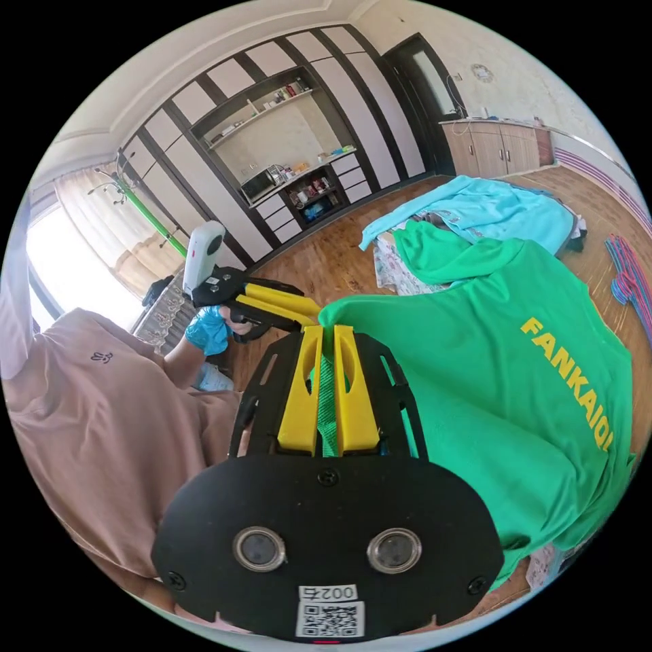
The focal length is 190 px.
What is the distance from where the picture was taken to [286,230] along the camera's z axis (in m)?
2.743

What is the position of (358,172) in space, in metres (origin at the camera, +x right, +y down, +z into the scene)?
(0.467, -2.354, 2.278)

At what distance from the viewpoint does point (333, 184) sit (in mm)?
2407

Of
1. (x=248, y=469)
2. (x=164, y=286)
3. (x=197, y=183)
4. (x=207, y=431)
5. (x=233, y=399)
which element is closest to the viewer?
(x=248, y=469)

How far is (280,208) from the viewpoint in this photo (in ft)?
8.120

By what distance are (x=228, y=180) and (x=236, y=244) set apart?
1.025 metres

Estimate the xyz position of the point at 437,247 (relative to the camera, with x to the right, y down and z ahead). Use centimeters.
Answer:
(30.5, -22.5, 44.7)

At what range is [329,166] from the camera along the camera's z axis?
2160mm

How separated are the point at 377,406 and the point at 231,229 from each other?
3.296 metres

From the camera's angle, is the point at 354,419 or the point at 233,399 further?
the point at 233,399

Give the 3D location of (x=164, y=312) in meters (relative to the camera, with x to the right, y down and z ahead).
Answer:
(-1.326, -0.134, 1.193)

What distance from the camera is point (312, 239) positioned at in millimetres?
2686

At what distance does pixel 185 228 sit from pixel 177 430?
133.90 inches

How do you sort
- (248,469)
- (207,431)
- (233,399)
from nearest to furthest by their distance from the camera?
1. (248,469)
2. (207,431)
3. (233,399)

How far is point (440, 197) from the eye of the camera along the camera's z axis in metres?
0.582

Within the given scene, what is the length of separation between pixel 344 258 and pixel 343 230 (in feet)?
2.453

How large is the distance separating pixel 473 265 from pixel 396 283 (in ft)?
1.637

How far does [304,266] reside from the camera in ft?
7.319

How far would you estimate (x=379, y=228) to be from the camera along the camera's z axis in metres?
0.708

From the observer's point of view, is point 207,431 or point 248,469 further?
point 207,431

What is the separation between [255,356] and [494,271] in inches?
67.54

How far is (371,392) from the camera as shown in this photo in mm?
76

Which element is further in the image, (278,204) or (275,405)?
(278,204)
